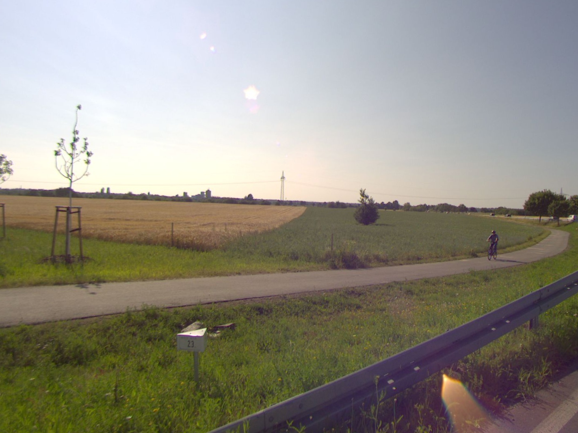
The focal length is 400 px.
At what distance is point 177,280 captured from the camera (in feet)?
35.5

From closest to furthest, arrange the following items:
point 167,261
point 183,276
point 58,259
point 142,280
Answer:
point 142,280
point 183,276
point 58,259
point 167,261

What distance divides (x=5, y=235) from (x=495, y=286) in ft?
75.6

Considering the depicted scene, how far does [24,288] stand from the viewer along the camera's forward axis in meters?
9.12

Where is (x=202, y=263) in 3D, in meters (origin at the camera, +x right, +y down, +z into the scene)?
(-2.85, 1.50, 13.82)

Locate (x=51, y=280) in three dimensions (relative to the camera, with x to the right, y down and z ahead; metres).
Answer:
(-5.48, 1.42, 9.91)

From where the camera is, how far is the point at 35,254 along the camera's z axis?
14.9m

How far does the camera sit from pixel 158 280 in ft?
35.0

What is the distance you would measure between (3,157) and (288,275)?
17.3 m

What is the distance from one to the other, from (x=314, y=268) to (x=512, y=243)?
28.9 m

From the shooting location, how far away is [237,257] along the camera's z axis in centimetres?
1675

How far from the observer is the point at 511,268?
58.7ft

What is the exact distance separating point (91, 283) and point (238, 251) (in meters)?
8.37

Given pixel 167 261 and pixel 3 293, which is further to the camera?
pixel 167 261

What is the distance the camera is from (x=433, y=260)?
20.3m

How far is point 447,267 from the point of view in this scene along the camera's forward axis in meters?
17.3

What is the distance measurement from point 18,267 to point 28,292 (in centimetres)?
334

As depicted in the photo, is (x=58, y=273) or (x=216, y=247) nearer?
(x=58, y=273)

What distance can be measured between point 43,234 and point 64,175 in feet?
37.3

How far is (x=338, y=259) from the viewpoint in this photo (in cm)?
1619

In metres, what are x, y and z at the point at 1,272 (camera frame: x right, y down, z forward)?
(-6.88, 1.30, 10.35)

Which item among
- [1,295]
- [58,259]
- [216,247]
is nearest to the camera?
[1,295]

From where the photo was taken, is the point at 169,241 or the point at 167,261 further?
the point at 169,241
